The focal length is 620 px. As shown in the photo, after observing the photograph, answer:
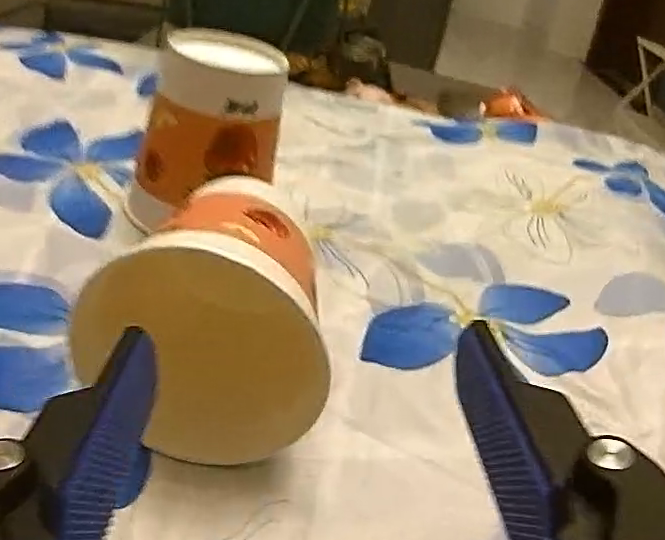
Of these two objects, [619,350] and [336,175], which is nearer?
[619,350]

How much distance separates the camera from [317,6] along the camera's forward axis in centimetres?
53.2

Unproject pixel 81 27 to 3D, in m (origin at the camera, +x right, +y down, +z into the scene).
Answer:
(-0.626, -0.590, 1.338)

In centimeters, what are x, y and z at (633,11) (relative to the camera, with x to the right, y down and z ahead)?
(200.8, -163.3, 340.1)

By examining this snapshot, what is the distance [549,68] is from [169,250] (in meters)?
3.806

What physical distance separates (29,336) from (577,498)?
176 mm

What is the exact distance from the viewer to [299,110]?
416 mm

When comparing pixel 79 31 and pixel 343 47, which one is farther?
pixel 79 31

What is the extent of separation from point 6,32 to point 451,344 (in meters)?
0.419

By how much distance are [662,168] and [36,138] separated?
463 millimetres

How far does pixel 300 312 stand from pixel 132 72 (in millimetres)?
323

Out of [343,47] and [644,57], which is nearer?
[343,47]

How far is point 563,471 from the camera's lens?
76mm

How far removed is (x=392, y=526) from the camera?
0.167m

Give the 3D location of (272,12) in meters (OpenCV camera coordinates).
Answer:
(-0.053, -0.229, 0.510)

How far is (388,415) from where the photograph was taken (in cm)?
20.3

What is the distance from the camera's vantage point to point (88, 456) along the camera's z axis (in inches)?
3.12

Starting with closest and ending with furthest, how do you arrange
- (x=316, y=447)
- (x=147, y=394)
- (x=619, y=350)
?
(x=147, y=394) → (x=316, y=447) → (x=619, y=350)

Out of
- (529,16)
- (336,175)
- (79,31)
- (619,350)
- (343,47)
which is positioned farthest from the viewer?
(529,16)

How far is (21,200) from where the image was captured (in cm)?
24.3

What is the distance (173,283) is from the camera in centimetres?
14.5

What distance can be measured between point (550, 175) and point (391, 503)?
0.916 feet

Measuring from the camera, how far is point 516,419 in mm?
88
